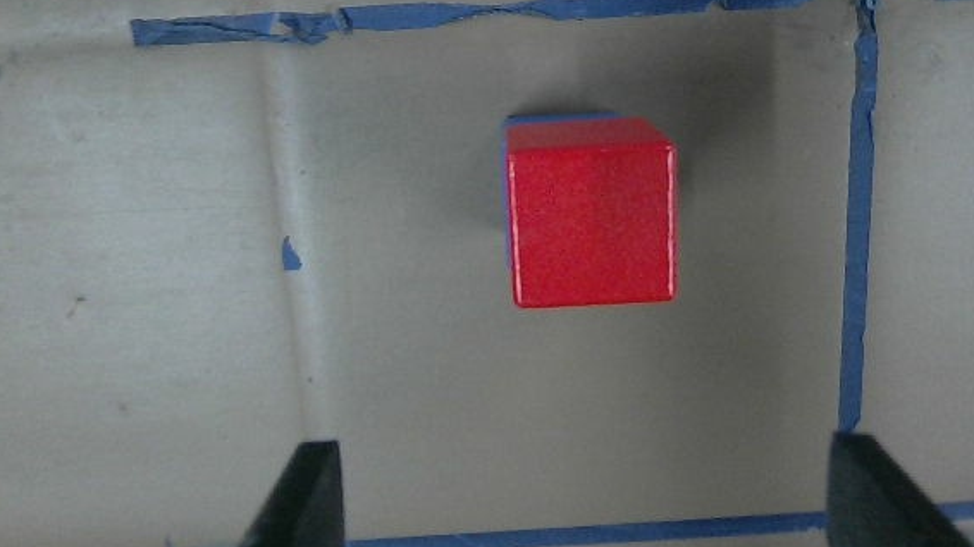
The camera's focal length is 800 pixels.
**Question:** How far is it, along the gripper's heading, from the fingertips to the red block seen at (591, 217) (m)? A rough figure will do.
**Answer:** 0.10 m

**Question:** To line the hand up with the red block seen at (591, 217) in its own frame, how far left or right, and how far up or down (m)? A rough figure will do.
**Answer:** 0.01 m right / 0.03 m up

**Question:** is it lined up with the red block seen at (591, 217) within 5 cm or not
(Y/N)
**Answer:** Y

